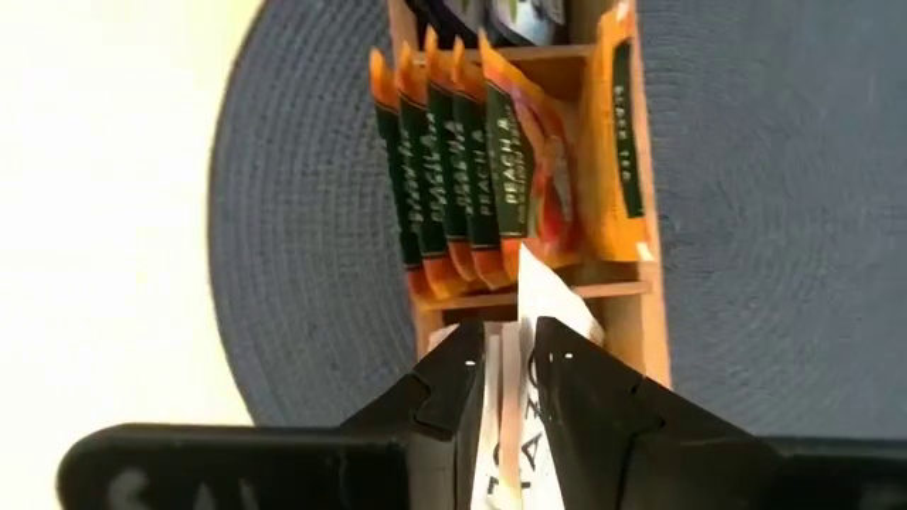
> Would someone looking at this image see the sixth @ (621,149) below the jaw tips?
no
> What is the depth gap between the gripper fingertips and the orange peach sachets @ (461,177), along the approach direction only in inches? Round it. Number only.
1
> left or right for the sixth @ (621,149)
right
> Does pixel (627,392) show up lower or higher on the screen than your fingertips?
lower
